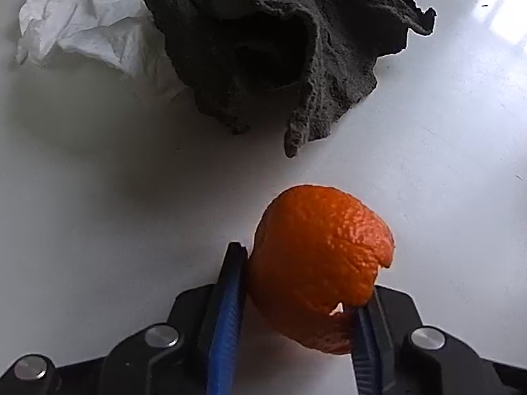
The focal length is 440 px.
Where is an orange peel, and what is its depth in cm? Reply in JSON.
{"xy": [320, 267], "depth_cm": 9.4}
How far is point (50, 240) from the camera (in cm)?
13.0
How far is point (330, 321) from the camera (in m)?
0.094
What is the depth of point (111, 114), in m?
0.161
